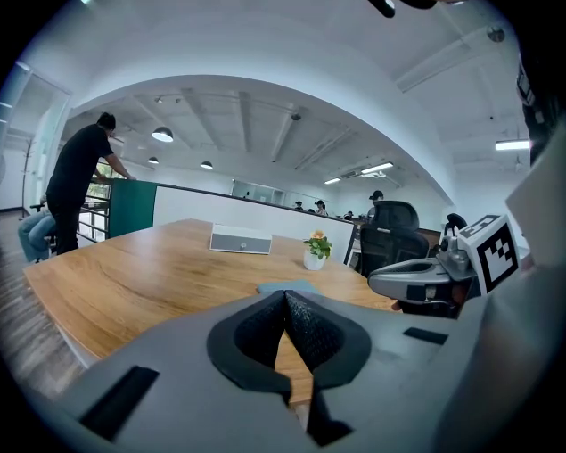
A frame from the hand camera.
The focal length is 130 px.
whats closer to the camera the point at [363, 267] or the point at [387, 197]

point at [363, 267]

Any idea how far the point at [396, 172] is from the point at [253, 228] (metres)? Digits only.

4.98

Out of the point at [396, 172] and the point at [315, 194], which one is the farther away?

point at [315, 194]

Distance from the point at [315, 194] to the point at [387, 197] (metres)? Digits only.

2.83

Given the point at [215, 188] and the point at [253, 228], return the one farther from the camera.

point at [215, 188]

